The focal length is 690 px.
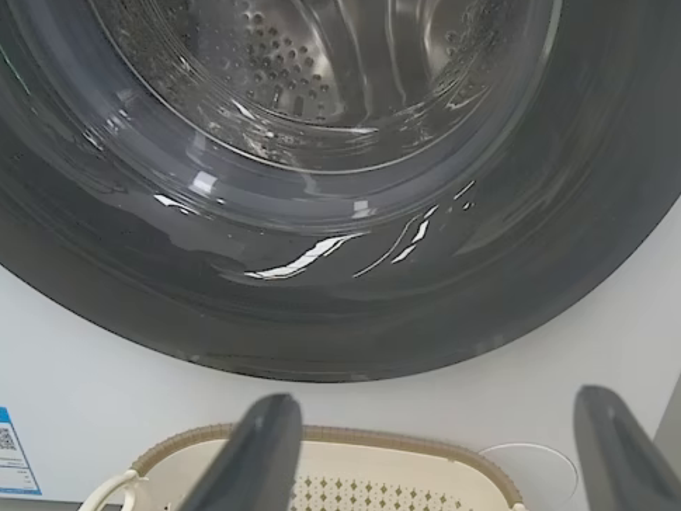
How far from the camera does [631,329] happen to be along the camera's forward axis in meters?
0.465

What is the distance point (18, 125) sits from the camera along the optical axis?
1.394 feet

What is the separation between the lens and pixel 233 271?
0.447 m

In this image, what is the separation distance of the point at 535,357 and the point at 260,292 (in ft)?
0.652

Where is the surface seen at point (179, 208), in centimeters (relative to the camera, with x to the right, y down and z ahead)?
(-9.7, -2.8, 45.4)

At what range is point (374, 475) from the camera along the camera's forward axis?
1.789 ft

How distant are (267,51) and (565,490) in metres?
0.413

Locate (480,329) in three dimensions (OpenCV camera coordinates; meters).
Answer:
(0.087, 0.047, 0.425)

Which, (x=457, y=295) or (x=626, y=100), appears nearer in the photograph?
(x=626, y=100)

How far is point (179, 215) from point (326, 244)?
0.091 metres

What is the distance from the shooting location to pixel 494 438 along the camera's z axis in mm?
536

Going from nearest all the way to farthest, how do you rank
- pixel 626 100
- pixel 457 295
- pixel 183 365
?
pixel 626 100 → pixel 457 295 → pixel 183 365

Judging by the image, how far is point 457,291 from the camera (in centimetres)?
42.0

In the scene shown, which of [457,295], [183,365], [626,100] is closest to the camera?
[626,100]

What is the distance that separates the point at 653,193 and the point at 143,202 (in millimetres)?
300

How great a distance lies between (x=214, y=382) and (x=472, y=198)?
0.239 meters

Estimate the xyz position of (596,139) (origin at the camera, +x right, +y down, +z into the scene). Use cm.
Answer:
(13.8, -6.3, 36.6)

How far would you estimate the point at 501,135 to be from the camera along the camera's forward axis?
406 mm

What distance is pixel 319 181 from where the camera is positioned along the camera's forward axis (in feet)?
1.542

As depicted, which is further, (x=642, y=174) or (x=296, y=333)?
(x=296, y=333)

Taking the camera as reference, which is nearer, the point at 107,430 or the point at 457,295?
the point at 457,295

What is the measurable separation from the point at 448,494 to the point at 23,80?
0.396 metres

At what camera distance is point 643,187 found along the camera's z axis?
1.196ft
